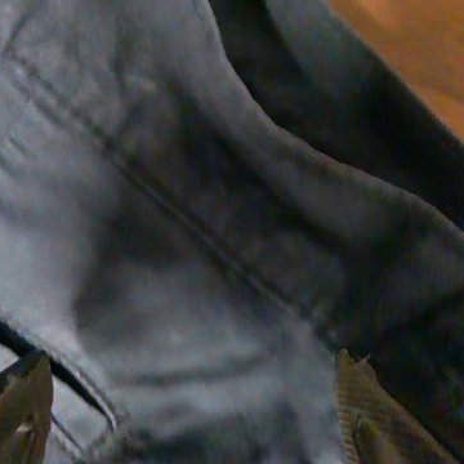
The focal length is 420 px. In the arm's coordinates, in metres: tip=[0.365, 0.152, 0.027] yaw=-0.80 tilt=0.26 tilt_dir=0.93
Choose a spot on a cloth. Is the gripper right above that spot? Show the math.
Cloth: pixel (141, 187)
Going straight down, the gripper lands at: (196, 316)
Gap right in the image ≈ -0.017 m
Gap up in the image ≈ 0.041 m
Image right, in the arm's axes = (cos(yaw), sin(yaw)) = (cos(-0.80), sin(-0.80)) = (0.697, -0.717)
Image up, in the arm's axes = (-sin(yaw), cos(yaw)) = (0.717, 0.697)
Move = gap right × image right + gap up × image up = -0.017 × (0.697, -0.717) + 0.041 × (0.717, 0.697) = (0.018, 0.041) m
Target = tip + move = (0.365, 0.152) + (0.018, 0.041) = (0.383, 0.193) m
Distance to move = √(0.018² + 0.041²) = 0.045 m
Lined up (within 0.02 m)? 0.045 ≥ 0.02, so no
